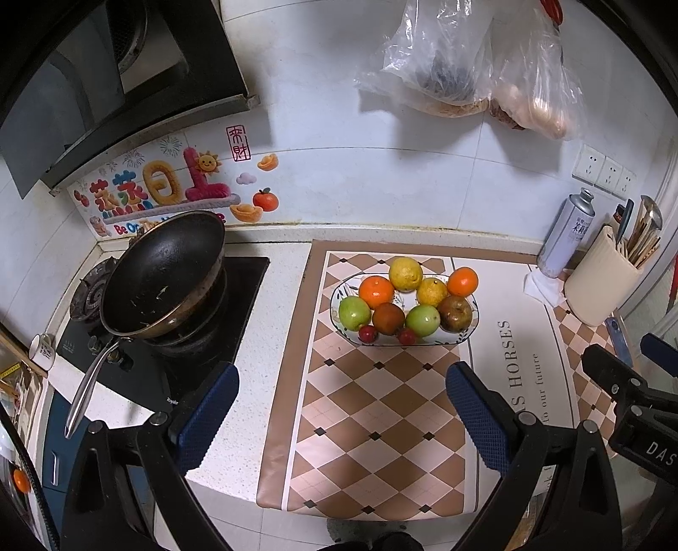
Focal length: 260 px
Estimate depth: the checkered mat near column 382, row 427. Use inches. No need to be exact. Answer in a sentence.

The camera sees the checkered mat near column 382, row 427 at a depth of 14in.

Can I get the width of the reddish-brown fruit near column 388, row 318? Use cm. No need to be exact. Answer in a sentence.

The physical width of the reddish-brown fruit near column 388, row 318 comes out to 5cm.

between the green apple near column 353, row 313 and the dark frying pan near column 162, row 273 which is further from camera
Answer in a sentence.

Comparing the dark frying pan near column 162, row 273 and the green apple near column 353, row 313, the more distant object is the dark frying pan.

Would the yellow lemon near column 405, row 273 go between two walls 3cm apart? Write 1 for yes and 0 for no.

0

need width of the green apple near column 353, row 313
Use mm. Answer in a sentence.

Width-wise, the green apple near column 353, row 313 comes in at 52mm.

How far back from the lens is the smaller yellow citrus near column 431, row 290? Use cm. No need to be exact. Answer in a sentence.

In this image, the depth of the smaller yellow citrus near column 431, row 290 is roughly 44cm.

